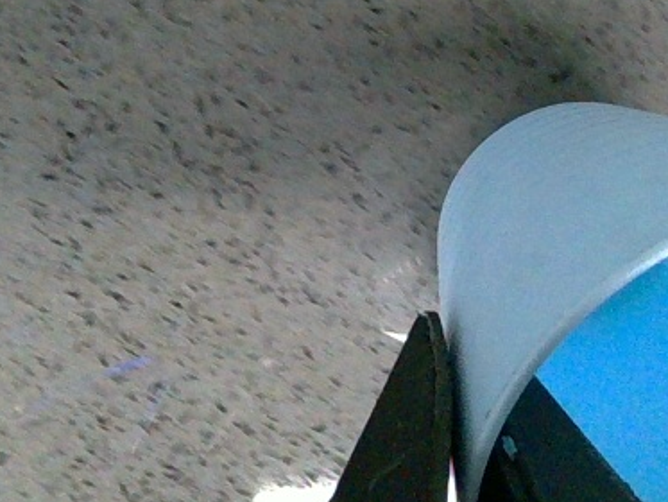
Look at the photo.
From the look of it, the surface at x=104, y=135 is 15.3 cm from the camera.
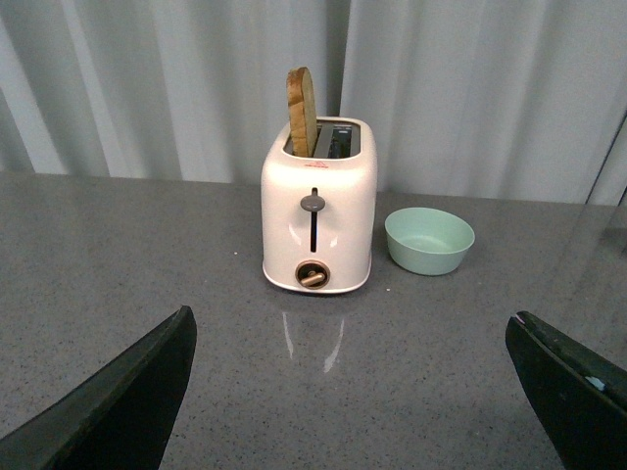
From the look of it, the surface at x=470, y=36 is 58.2 cm from the camera.
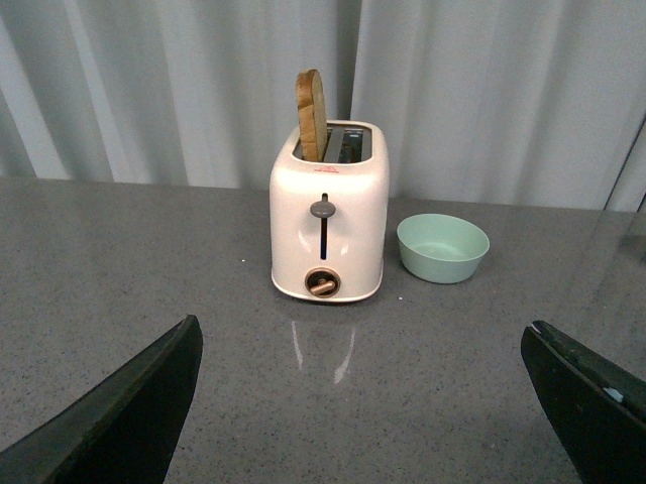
From the look of it, the surface at x=99, y=98 is 66.6 cm from the camera.
